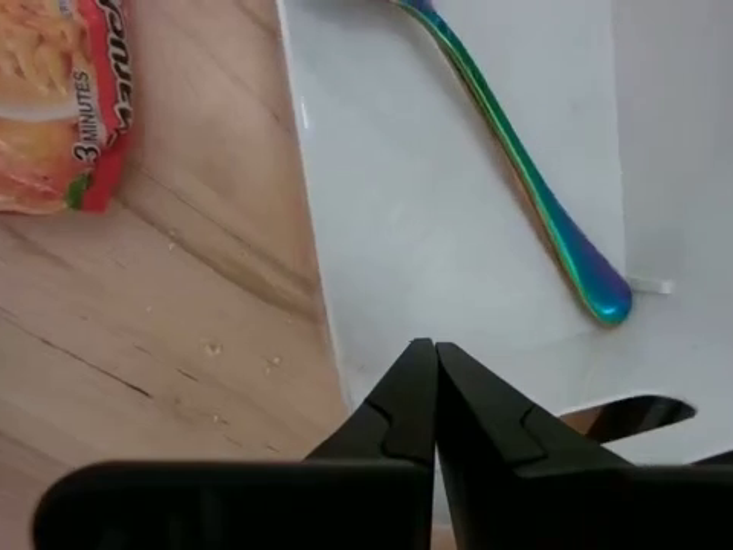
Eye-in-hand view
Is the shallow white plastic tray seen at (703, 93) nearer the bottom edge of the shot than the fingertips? no
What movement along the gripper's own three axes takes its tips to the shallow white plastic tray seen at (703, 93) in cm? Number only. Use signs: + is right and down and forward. 9, -6, 7
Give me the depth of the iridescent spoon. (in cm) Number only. 19
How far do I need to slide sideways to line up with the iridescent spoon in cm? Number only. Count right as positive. 7
